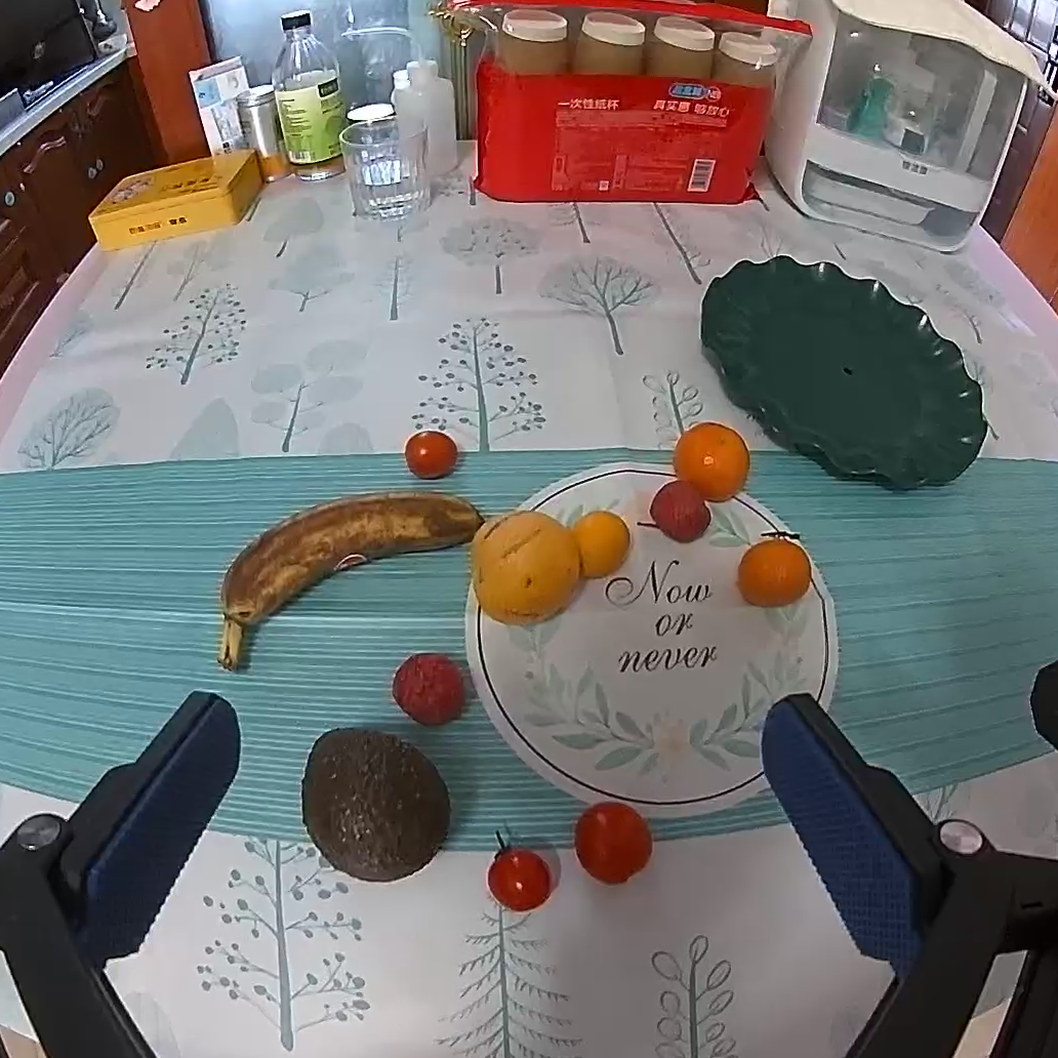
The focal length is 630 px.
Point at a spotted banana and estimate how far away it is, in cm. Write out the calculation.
Pixel: (344, 545)
Opposite edges: (223, 614), (443, 494)
Size in the image = sqrt((443 - 223)^2 + (614 - 494)^2) = 251 px
Real size: about 13.3 cm
Distance from the camera = focal length * real size / size in the image = 630 * 13.3 / 251 = 33.4 cm
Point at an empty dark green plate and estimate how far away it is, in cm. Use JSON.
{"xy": [842, 387], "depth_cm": 40.9}
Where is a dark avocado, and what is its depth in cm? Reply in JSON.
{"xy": [377, 804], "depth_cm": 22.5}
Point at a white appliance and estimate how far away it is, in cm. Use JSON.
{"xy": [898, 105], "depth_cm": 43.9}
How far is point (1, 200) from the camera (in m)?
1.05
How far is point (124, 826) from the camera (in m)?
0.07
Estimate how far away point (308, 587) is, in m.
0.34
